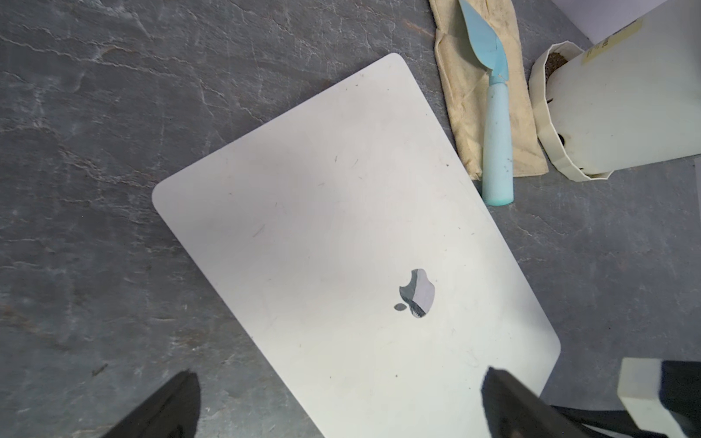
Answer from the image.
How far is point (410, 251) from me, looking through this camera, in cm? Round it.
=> 22 centimeters
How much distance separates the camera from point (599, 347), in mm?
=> 350 millimeters
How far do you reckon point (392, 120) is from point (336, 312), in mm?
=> 144 millimeters
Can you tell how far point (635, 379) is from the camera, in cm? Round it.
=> 18 centimeters
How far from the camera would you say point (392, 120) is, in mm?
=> 235 millimeters
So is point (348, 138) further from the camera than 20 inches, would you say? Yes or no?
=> no
